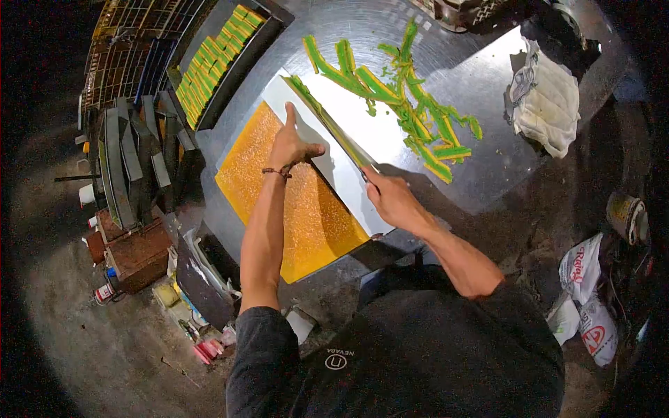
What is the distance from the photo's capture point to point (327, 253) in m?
0.539

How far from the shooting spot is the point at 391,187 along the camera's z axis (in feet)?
1.135

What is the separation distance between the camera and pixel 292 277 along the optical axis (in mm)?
622

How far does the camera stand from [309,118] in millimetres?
426

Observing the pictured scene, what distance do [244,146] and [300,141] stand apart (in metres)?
0.245

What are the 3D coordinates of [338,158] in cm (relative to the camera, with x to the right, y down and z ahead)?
(-0.1, -10.2, 43.0)

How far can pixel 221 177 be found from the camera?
60.8 centimetres

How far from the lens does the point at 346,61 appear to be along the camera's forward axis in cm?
38.8

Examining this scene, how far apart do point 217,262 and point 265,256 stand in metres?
0.715

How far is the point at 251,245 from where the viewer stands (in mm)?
319

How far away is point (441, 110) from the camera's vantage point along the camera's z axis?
359 millimetres

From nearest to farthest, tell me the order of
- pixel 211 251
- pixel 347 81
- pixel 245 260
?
pixel 245 260, pixel 347 81, pixel 211 251

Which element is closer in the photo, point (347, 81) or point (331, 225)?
point (347, 81)

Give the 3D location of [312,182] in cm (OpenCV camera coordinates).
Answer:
(-6.2, -5.8, 49.5)

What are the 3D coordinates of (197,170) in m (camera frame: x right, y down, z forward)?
(-0.558, -0.150, 0.703)

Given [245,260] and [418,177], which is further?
[418,177]

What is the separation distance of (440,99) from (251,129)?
0.462 metres

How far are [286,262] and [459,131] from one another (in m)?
0.560

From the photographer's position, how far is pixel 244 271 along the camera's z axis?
308 millimetres

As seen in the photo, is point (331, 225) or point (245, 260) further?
point (331, 225)

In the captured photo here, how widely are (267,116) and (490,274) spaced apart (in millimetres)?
578

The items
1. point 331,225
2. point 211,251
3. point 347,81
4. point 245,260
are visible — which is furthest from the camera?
point 211,251

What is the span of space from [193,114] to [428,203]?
72.2cm
